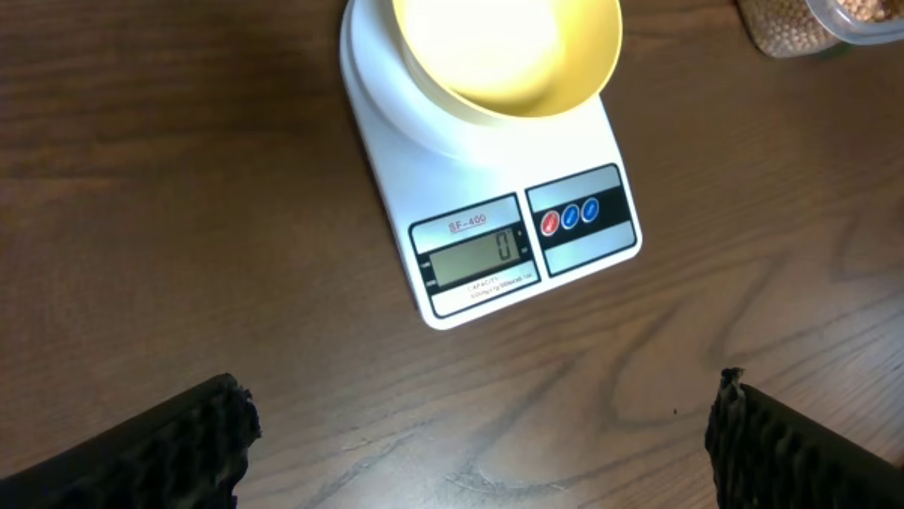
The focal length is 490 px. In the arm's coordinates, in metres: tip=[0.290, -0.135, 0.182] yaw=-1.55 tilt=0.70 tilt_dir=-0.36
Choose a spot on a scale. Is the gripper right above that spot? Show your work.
Scale: at (506, 195)
Spot straight below the gripper: (380, 357)
Gap right in the image: about 0.066 m
Gap up in the image: about 0.093 m
Image right, in the arm's axes = (cos(yaw), sin(yaw)) = (cos(-1.55), sin(-1.55)) = (0.021, -1.000)
Image up, in the arm's axes = (-sin(yaw), cos(yaw)) = (1.000, 0.021)
Move = gap right * image right + gap up * image up = 0.066 * (0.021, -1.000) + 0.093 * (1.000, 0.021) = (0.094, -0.064) m
New position = tip + move = (0.290, -0.135) + (0.094, -0.064) = (0.384, -0.199) m
Length of the move = sqrt(0.094^2 + (-0.064)^2) = 0.114 m
Lined up (within 0.02 m)? 0.114 >= 0.02, so no
